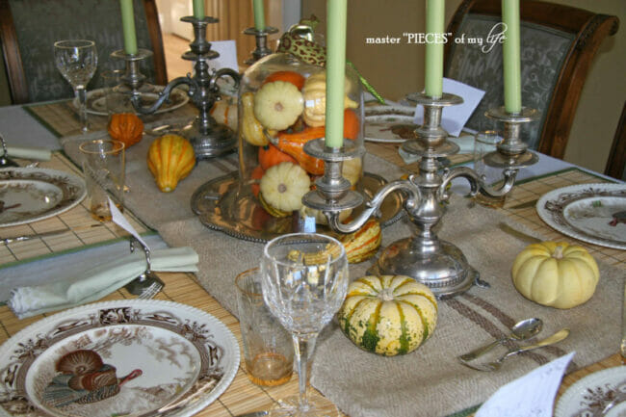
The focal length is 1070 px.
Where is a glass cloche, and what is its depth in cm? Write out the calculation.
Position in the image: (284, 140)
Opposite edges: (274, 232), (299, 61)
Span in pixels = √((299 − 274)² + (232 − 61)²) = 173 px
Physical span ≈ 28.8 cm
Distance from the camera = focal length × physical span / span in pixels = 1070 × 28.8 / 173 = 178.1 cm
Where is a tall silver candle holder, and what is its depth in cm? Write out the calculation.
Position in the image: (424, 195)
Opposite edges: (341, 232), (535, 115)
Span in pixels = √((535 − 341)² + (232 − 115)²) = 227 px
Physical span ≈ 32.9 cm
Distance from the camera = focal length × physical span / span in pixels = 1070 × 32.9 / 227 = 155.1 cm
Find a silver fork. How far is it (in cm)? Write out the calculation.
Position in the image: (518, 351)
Opposite edges: (469, 367), (568, 332)
Span in pixels = √((568 − 469)² + (367 − 332)²) = 105 px
Physical span ≈ 14.4 cm
Distance from the camera = focal length × physical span / span in pixels = 1070 × 14.4 / 105 = 146.7 cm
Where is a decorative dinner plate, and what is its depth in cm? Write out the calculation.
Position in the image: (146, 100)
Opposite edges: (72, 102), (188, 98)
Span in pixels = √((188 − 72)² + (102 − 98)²) = 116 px
Physical span ≈ 27.7 cm
Distance from the camera = focal length × physical span / span in pixels = 1070 × 27.7 / 116 = 255.5 cm
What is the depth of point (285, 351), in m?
1.413
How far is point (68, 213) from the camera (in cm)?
186.7
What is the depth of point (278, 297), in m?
1.309
